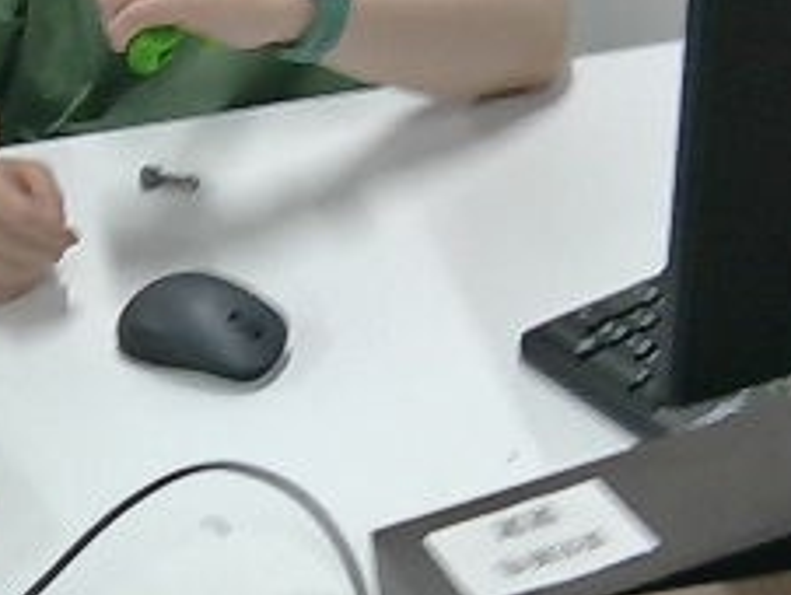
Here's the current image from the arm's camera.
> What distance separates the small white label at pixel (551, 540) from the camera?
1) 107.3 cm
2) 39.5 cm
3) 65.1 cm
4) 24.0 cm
3)
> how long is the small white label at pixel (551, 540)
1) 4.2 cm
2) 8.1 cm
2)
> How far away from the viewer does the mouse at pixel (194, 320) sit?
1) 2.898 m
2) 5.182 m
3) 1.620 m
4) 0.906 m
4)
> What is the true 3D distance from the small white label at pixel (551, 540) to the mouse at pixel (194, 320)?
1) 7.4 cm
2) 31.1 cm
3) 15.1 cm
2)
